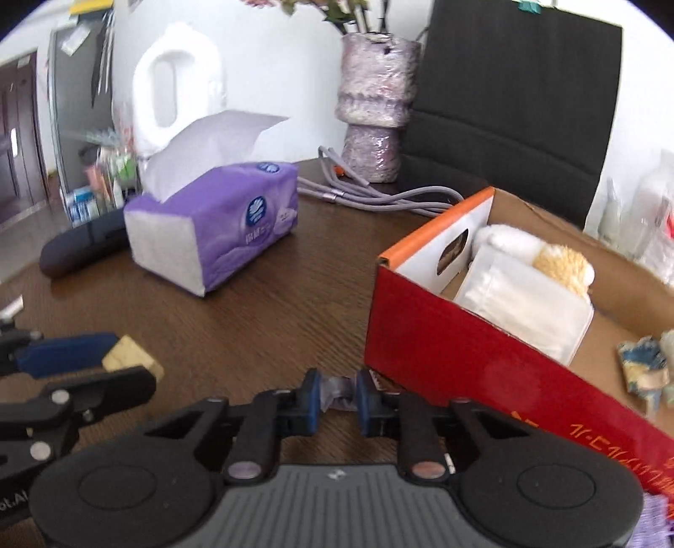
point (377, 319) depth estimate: 15 cm.
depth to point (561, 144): 24 cm.
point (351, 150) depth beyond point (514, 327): 29 cm.
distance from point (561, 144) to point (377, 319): 30 cm.
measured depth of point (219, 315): 21 cm.
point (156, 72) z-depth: 23 cm.
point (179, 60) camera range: 24 cm.
